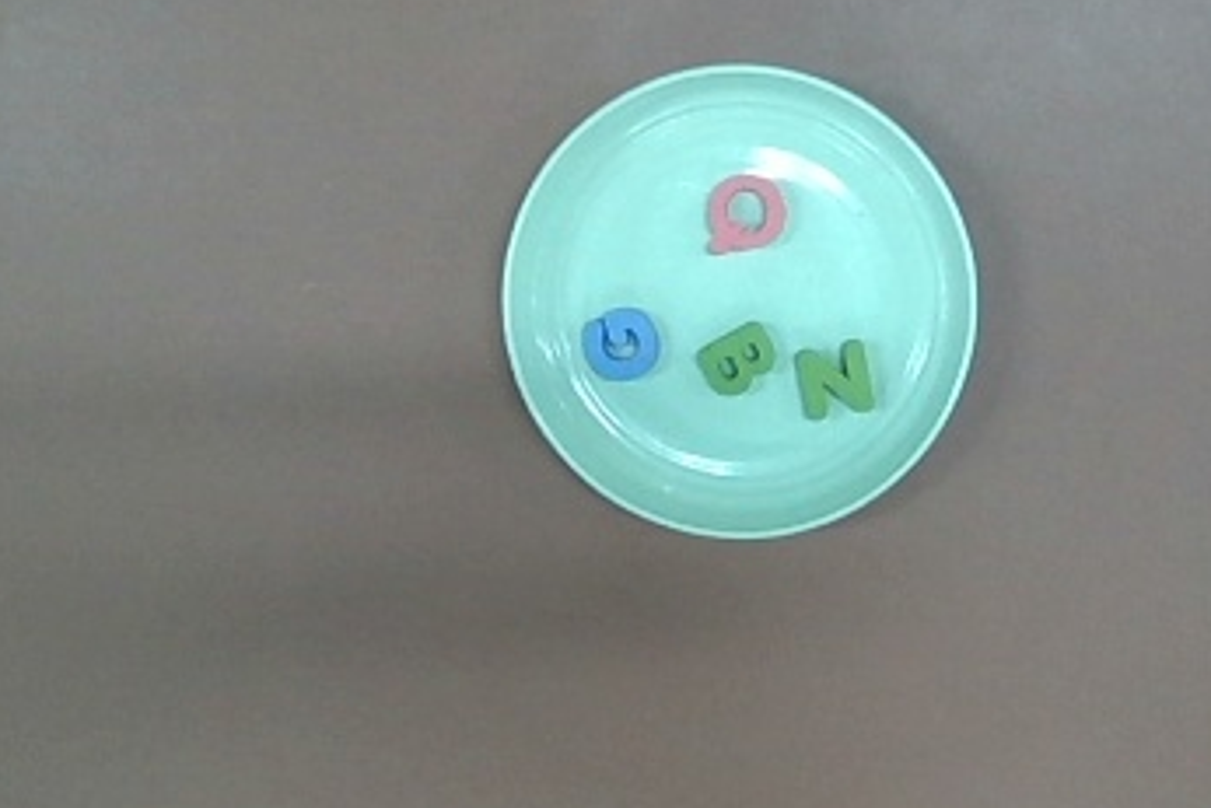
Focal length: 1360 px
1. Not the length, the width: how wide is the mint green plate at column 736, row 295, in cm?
19.7 cm.
